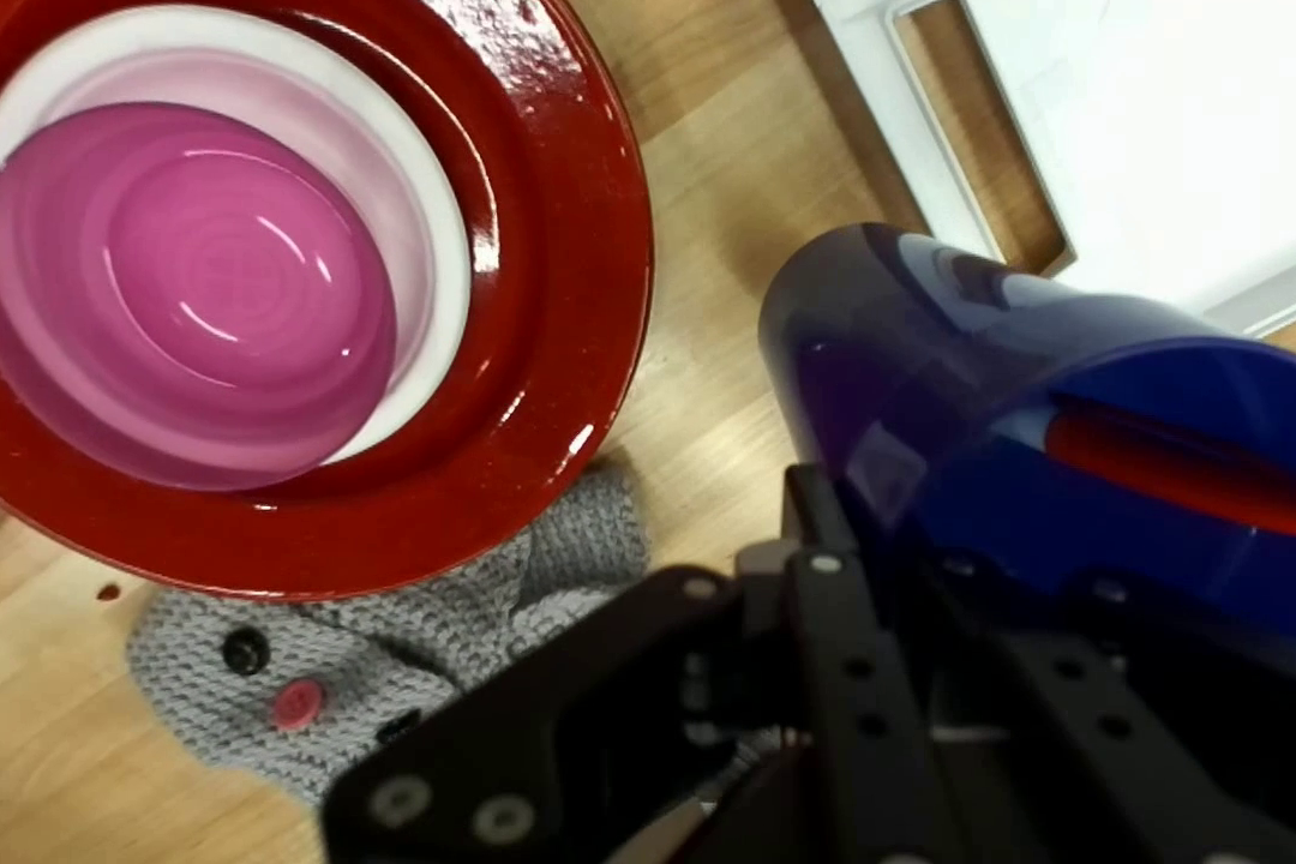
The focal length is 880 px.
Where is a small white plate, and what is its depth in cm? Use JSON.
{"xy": [451, 270], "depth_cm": 29.6}
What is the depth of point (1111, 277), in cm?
34.0
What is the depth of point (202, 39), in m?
0.263
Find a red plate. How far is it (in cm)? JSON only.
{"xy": [575, 299], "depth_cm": 30.5}
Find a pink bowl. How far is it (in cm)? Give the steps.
Position in the image: (181, 289)
Edge pixels: (79, 449), (283, 143)
Span in pixels = sqrt((283 - 79)^2 + (449 - 143)^2) = 368 px
True span ≈ 11.5 cm
Depth = focal length * true span / span in pixels = 880 * 11.5 / 368 = 27.5 cm
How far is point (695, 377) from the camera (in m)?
0.340
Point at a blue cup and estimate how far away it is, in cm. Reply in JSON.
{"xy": [972, 347], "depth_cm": 15.6}
